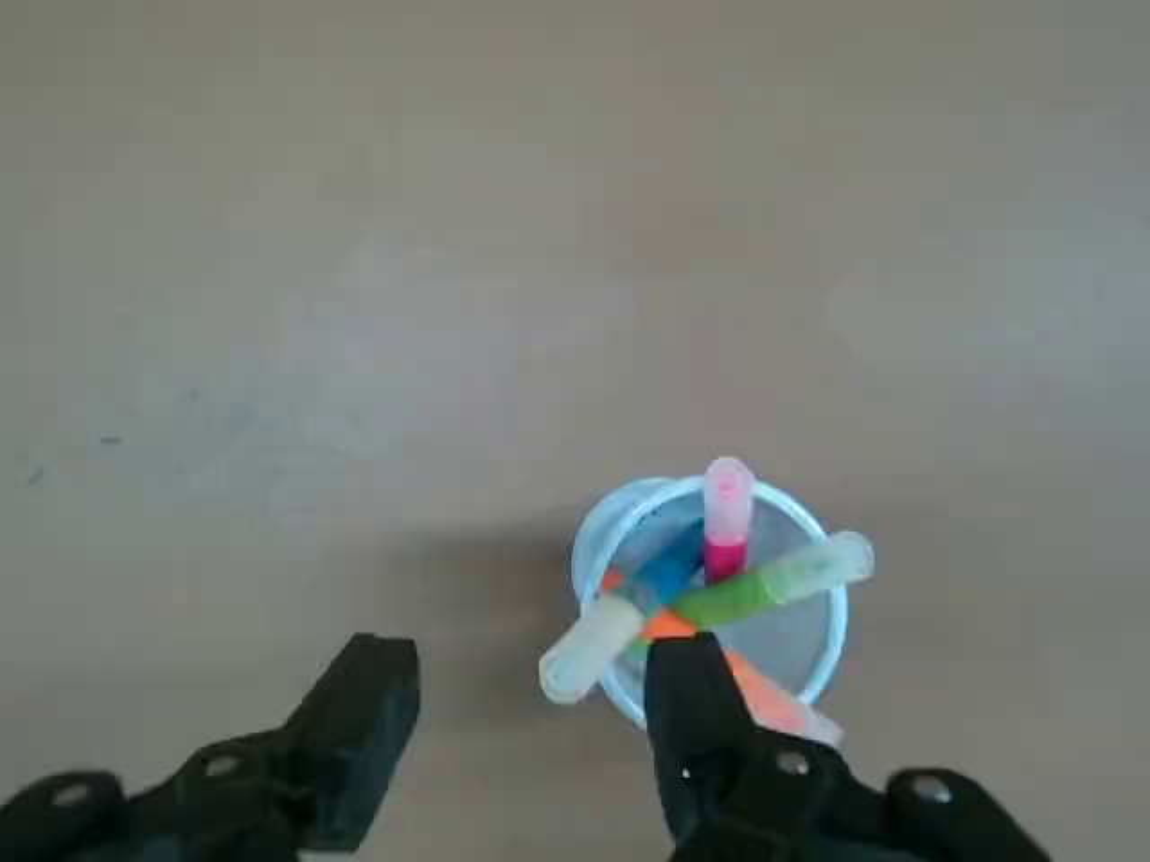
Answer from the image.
If an object at the centre and the green pen at pixel (829,564) were listed from right to left, would the green pen at pixel (829,564) be listed after or before the centre object?
=> before
To set a sponge in the opposite half of the image from the green pen at pixel (829,564), should the robot put it in the right or left half?
=> left
